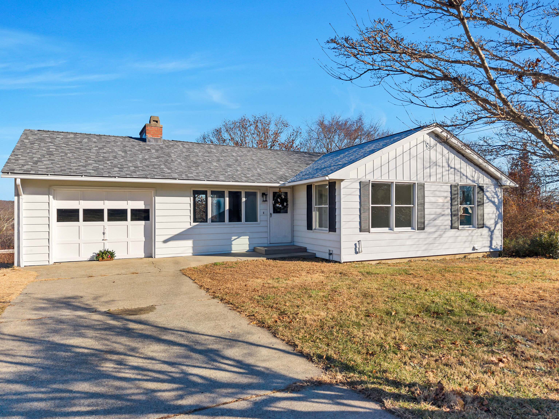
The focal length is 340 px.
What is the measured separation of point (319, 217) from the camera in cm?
1195

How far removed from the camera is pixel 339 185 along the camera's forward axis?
34.1 feet

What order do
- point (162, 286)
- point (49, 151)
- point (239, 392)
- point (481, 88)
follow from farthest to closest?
1. point (49, 151)
2. point (162, 286)
3. point (481, 88)
4. point (239, 392)

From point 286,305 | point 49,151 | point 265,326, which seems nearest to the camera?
point 265,326

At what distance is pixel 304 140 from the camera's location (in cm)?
3269

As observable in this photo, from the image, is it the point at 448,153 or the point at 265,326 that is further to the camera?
the point at 448,153

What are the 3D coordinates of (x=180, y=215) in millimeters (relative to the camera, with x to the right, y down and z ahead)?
(-3425, 205, 11821)

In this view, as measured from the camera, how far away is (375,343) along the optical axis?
4117 mm

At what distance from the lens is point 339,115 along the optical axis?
3325 cm

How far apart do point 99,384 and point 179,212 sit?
8954mm

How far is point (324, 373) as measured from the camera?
338 cm

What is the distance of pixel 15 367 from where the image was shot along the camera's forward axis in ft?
11.6

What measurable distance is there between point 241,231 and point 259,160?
140 inches

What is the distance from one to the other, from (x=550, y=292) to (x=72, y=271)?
11.3 metres

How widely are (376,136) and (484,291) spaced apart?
2823 centimetres

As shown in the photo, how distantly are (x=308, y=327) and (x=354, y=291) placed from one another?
7.97 feet

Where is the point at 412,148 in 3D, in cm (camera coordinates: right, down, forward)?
(446, -206, 1153)

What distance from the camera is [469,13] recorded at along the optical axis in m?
4.00

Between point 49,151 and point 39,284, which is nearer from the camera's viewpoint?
point 39,284

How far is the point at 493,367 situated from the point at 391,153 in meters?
8.55

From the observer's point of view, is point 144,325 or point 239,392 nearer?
point 239,392

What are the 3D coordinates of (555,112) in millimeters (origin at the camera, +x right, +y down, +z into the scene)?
(3133, -1100, 3896)

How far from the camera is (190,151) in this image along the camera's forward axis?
45.6 ft
